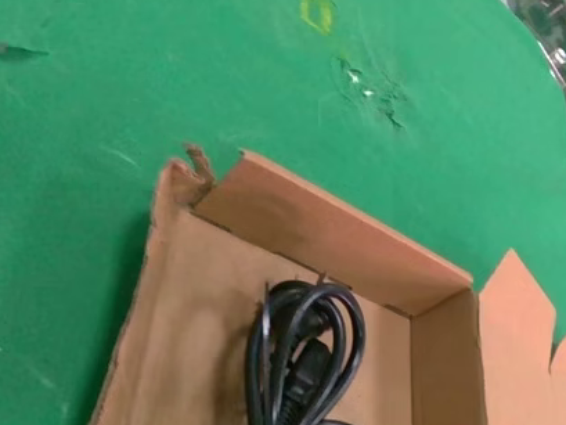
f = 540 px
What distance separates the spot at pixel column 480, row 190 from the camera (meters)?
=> About 0.502 m.
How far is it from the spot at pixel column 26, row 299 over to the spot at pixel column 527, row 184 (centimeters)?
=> Looks like 50.8 cm.
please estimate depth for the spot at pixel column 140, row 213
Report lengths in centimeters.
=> Close to 27.8 cm.
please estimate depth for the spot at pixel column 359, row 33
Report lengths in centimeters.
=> That's 48.0 cm.
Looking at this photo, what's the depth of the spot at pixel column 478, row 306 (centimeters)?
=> I'd say 32.9 cm.
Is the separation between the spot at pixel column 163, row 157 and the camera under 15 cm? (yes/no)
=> no
